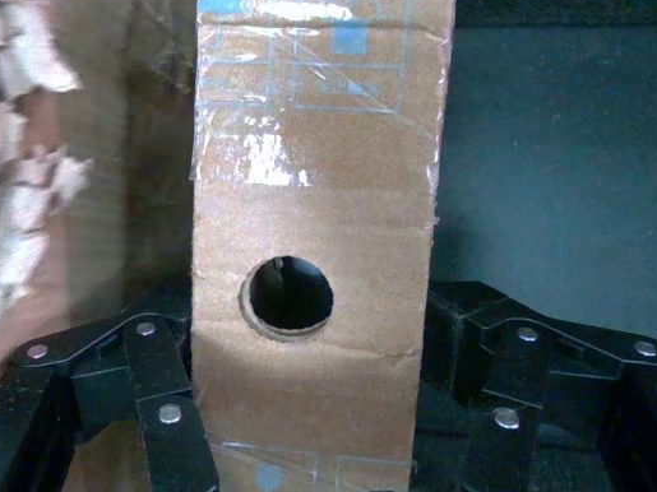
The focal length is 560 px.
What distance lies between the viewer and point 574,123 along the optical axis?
11.02 inches

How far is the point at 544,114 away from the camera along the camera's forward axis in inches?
11.06

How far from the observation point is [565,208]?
0.283 meters

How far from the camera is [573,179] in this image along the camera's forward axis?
11.09 inches

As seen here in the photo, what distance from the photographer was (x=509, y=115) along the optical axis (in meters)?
0.282

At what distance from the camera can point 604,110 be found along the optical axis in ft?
0.912
